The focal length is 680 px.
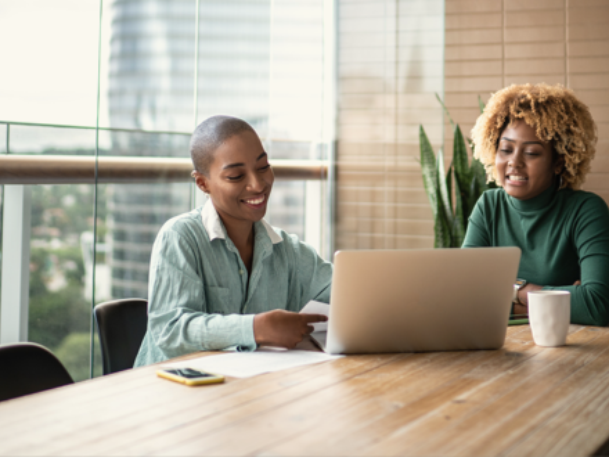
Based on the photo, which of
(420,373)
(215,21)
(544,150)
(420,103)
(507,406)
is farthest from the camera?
(420,103)

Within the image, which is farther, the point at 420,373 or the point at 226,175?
the point at 226,175

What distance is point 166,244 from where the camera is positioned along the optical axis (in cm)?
170

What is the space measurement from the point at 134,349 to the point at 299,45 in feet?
6.59

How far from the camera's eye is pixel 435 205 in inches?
132

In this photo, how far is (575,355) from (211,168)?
3.40 ft

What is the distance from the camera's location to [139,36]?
244cm

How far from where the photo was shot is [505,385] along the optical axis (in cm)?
120

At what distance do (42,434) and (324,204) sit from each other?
115 inches

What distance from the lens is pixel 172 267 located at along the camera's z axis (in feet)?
5.40

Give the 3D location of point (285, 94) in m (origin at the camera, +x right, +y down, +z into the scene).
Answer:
(-0.09, -0.65, 3.32)

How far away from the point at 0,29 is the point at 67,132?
1.22 feet

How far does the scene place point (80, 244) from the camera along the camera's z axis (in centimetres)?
234

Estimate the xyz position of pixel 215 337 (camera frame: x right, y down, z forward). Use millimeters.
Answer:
(-193, 236, 1498)

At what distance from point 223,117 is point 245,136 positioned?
0.11 m

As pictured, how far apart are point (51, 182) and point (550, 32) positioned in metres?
2.56

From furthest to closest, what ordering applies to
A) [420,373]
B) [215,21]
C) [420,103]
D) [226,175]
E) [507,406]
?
[420,103]
[215,21]
[226,175]
[420,373]
[507,406]

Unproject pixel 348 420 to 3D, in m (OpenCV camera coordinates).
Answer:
(0.07, 0.29, 1.03)

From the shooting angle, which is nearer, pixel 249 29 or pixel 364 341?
pixel 364 341

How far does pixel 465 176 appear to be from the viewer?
10.9ft

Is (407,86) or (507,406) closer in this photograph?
(507,406)

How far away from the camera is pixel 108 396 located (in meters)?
1.16

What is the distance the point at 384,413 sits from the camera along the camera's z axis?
41.5 inches
